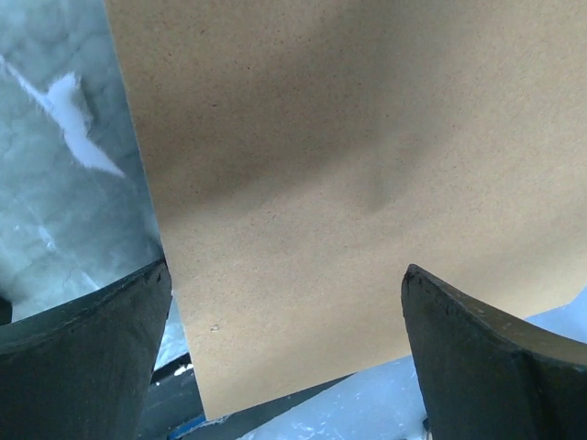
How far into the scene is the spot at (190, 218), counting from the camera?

13.1 centimetres

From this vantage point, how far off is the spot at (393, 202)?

16.0 centimetres

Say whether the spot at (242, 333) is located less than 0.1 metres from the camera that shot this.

No

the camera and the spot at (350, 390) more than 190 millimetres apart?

Yes

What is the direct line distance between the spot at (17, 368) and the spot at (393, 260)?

15.5 centimetres

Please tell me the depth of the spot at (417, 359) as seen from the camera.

12.7 centimetres

